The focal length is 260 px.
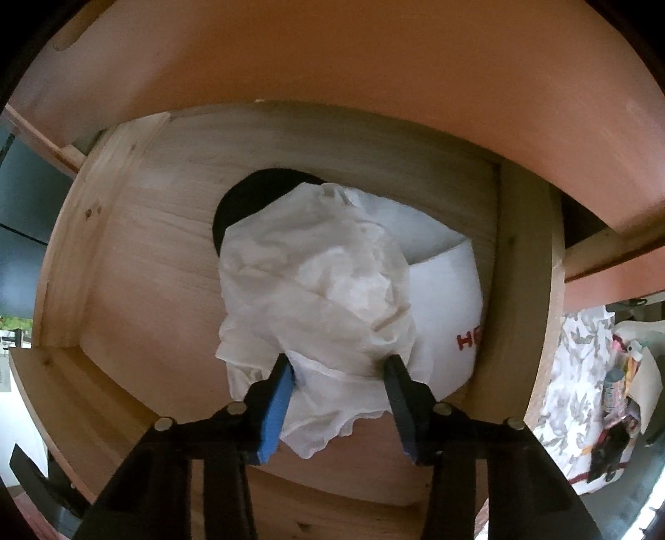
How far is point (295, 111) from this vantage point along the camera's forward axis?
182 mm

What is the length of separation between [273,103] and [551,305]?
264 millimetres

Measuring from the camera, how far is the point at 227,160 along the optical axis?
6.99 inches

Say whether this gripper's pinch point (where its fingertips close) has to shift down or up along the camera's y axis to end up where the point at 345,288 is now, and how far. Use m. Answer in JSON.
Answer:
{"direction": "up", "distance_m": 0.038}

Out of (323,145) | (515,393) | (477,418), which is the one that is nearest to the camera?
(515,393)

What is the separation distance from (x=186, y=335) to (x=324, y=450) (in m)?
0.12

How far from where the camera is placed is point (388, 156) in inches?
6.76

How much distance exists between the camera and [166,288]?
0.16 m

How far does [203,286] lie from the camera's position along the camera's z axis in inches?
6.37

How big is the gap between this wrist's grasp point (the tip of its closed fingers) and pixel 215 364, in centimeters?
8.7

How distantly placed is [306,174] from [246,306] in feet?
0.34

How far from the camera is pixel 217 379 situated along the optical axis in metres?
0.15

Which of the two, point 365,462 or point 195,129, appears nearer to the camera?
point 365,462

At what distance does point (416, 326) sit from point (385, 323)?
0.078ft

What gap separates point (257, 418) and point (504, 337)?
14.1 centimetres

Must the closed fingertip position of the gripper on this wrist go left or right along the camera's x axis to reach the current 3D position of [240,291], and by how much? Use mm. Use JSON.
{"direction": "left", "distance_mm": 48}

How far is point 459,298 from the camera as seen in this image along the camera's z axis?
0.13 meters

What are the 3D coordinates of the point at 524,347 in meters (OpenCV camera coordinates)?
(0.100, 0.029, 0.107)

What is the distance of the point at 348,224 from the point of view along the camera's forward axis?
119 millimetres

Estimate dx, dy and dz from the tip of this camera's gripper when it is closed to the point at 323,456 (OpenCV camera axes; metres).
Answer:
(-0.010, 0.071, 0.013)

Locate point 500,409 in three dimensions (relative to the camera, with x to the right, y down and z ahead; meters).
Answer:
(0.090, 0.064, 0.108)

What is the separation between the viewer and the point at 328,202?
0.428 feet

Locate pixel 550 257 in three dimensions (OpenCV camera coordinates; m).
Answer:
(0.113, -0.019, 0.099)

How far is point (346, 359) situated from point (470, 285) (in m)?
0.08

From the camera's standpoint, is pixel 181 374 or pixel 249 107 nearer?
pixel 181 374

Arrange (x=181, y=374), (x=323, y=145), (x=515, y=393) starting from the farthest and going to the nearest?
(x=323, y=145) > (x=181, y=374) > (x=515, y=393)

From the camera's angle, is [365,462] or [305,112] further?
[305,112]
